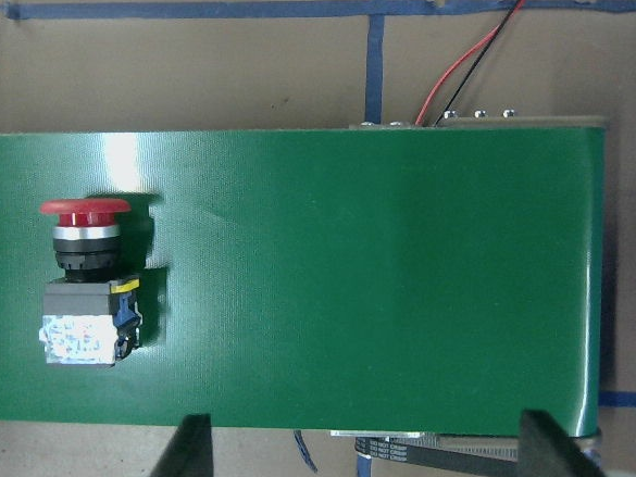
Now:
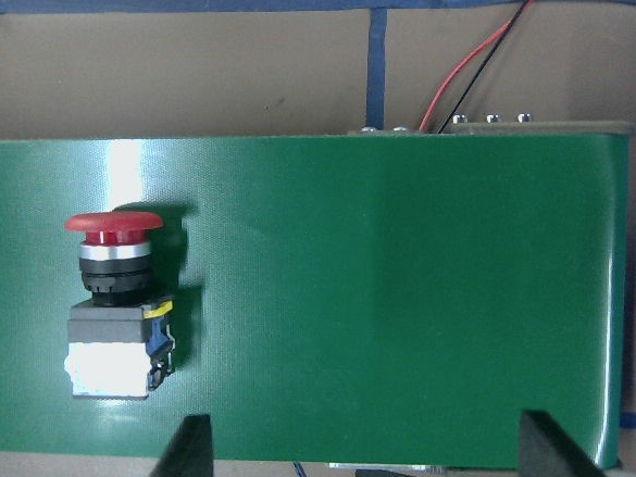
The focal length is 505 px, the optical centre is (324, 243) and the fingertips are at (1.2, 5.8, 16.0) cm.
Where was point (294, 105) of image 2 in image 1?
[297, 104]
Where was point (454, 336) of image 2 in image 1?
[443, 317]
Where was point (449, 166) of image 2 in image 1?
[440, 157]
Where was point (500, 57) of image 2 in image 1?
[489, 59]
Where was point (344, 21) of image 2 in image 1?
[344, 26]
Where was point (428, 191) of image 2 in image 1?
[420, 180]
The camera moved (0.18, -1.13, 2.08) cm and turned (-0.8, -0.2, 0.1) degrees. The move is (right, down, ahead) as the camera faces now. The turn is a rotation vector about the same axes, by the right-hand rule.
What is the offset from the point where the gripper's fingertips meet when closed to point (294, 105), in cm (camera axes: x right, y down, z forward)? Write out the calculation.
Same point in image 1: (297, 104)
Lens distortion: small
Corrected for the turn = (297, 104) rotated by (0.8, 0.2, -0.1) degrees = (298, 96)
Disparity in y = 96 - 105 = -9 px, too small to triangulate
Depth ≈ 29.5 cm
Right of the camera = (x - centre x) × depth / focal length = (294 - 324) × 29.5 / 505 = -1.8 cm
Down from the camera = (y - centre y) × depth / focal length = (105 - 243) × 29.5 / 505 = -8.1 cm
From the fingertips = (right, down, depth) - fingertips = (-1.8, -8.1, 29.5) - (1.2, 5.8, 16.0) = (-3.0, -13.9, 13.5) cm
Would the fingertips close on that exact spot? no
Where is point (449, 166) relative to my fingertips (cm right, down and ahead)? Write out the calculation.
Same point in image 1: (440, 157)
Lens distortion: small
Corrected for the turn = (440, 157) rotated by (0.8, 0.2, -0.1) degrees = (442, 149)
Disparity in y = 149 - 166 = -17 px
Pixels from centre = 149 - 243 = -94 px
Depth = (focal length × move down - pixels from centre × move ahead) / disparity = (505 × (-1.13) - (-94) × 2.08) / (-17) = (-570.65 - (-195.52)) / (-17) = -375.13 / (-17) = 22.1 cm
Right of the camera = (x - centre x) × depth / focal length = (449 - 324) × 22.1 / 505 = 5.5 cm
Down from the camera = (y - centre y) × depth / focal length = (166 - 243) × 22.1 / 505 = -3.4 cm
From the fingertips = (right, down, depth) - fingertips = (5.5, -3.4, 22.1) - (1.2, 5.8, 16.0) = (4.3, -9.2, 6.1) cm
Would the fingertips close on that exact spot? no
